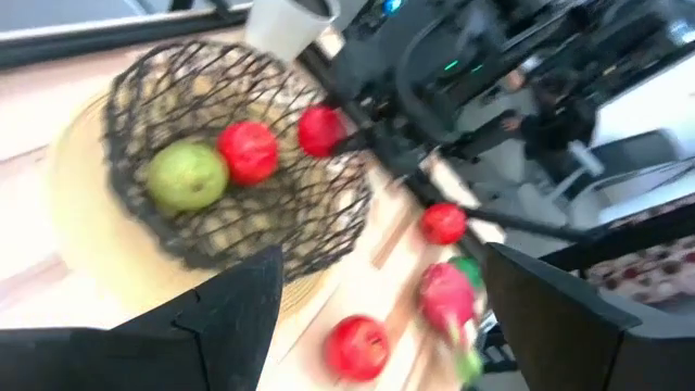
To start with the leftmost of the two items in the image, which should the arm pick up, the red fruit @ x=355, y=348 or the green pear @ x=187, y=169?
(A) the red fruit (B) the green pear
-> (B) the green pear
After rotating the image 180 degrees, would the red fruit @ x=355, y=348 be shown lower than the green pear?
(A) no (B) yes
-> (A) no
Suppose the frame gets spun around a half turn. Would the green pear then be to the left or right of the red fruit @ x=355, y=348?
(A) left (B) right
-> (B) right
